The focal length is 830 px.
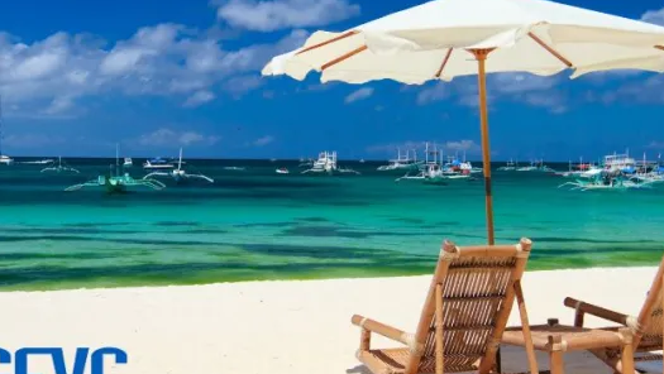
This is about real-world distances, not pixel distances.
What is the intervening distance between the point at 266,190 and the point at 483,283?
1966 inches

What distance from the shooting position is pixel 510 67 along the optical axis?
5.69 m

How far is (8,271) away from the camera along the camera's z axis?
1307 cm

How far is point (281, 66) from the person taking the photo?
507 cm

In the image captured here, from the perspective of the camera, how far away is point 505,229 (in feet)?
80.2

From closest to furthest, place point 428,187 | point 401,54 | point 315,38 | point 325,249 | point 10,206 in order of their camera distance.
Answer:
point 315,38, point 401,54, point 325,249, point 10,206, point 428,187

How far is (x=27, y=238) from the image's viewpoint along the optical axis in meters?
19.6

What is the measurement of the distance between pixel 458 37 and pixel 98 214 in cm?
2688

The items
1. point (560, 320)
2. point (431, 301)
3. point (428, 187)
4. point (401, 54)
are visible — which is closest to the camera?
point (431, 301)

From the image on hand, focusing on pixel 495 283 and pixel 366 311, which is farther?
pixel 366 311

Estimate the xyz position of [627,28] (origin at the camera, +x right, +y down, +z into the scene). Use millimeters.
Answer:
(1451, -778, 4123)

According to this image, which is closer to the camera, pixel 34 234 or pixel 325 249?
pixel 325 249

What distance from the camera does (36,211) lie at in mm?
30735

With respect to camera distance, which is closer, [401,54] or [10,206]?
[401,54]

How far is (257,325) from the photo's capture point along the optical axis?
20.6 ft

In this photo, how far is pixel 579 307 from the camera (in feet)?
15.3

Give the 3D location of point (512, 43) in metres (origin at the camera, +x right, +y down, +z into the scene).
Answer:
(0.80, -0.64, 3.72)

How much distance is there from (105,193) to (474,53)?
41.5 m

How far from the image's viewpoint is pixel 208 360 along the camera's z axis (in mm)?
5094

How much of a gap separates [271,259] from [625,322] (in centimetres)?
1119

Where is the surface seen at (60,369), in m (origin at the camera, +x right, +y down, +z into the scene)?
(-1.59, 1.07, 4.81)

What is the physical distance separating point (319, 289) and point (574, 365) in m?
3.46

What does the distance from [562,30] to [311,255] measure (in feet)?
39.1
